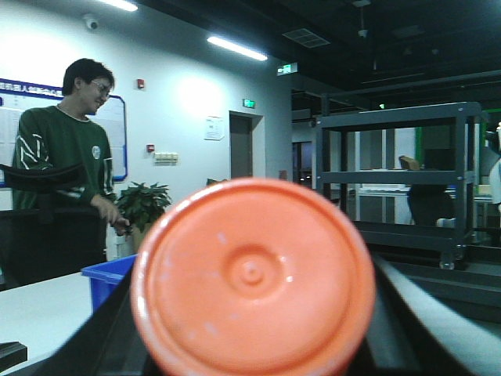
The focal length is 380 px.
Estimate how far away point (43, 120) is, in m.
1.83
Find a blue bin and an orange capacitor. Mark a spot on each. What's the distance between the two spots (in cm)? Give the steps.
Blue bin: pixel (106, 274), depth ≈ 95.5 cm
Orange capacitor: pixel (253, 276), depth ≈ 7.6 cm
Offset across the image ≈ 42.0 cm
Depth offset = 95.5 − 7.6 = 87.9 cm
Distance = √(offset across the image² + depth offset²) = √(42.0² + 87.9²) = 97.4 cm
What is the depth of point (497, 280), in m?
1.10
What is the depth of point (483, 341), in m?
0.07
